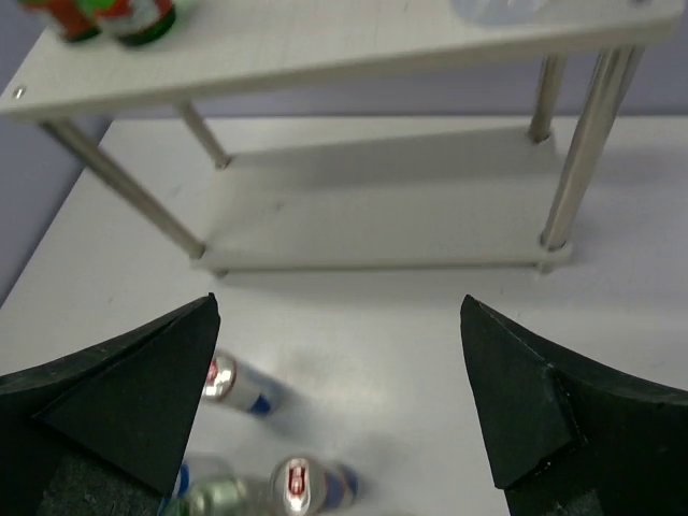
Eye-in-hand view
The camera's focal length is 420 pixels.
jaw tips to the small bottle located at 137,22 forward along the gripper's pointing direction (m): 0.257
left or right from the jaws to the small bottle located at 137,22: left
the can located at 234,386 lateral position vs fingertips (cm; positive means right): -11.6
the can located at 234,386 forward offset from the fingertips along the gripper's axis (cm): 9.1
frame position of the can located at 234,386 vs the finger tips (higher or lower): lower
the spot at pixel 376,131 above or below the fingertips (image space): above
